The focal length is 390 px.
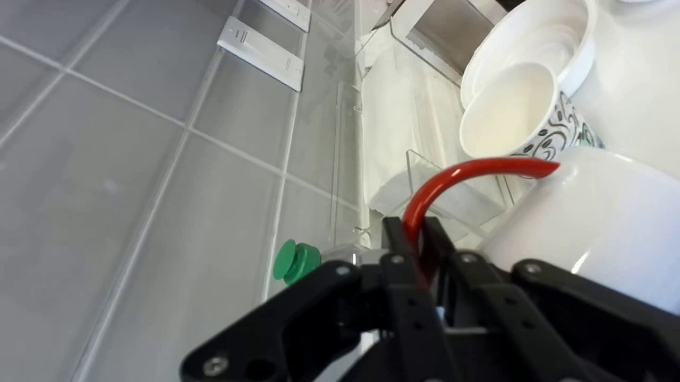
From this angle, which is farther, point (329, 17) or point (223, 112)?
point (329, 17)

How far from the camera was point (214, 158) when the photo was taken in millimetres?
368

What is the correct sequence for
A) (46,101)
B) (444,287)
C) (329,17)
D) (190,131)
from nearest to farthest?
(444,287) → (46,101) → (190,131) → (329,17)

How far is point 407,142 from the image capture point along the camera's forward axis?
389mm

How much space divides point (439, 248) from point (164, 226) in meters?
0.241

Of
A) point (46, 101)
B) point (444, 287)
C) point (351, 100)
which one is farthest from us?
point (351, 100)

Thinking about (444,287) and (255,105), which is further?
(255,105)

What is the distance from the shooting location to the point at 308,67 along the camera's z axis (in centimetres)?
55.2

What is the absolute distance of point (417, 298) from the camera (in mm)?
99

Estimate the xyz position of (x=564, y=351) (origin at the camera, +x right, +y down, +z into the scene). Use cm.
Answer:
(4.4, 3.2, 7.8)

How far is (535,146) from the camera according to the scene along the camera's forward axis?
0.932ft

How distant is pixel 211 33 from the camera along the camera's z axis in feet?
1.514

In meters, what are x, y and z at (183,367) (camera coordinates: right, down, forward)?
(-0.034, 0.037, 0.082)

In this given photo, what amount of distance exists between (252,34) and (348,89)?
0.158 meters

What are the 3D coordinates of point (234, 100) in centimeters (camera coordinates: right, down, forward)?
(-11.9, -10.3, 42.6)

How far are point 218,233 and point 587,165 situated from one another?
0.271m

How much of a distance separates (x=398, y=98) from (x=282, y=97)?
0.143 m

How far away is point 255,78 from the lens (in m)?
0.467

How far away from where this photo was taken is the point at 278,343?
90mm

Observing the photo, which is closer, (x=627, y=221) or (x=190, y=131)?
(x=627, y=221)

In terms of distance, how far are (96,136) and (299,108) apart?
23.8 cm

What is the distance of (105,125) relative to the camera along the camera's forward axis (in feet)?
1.040
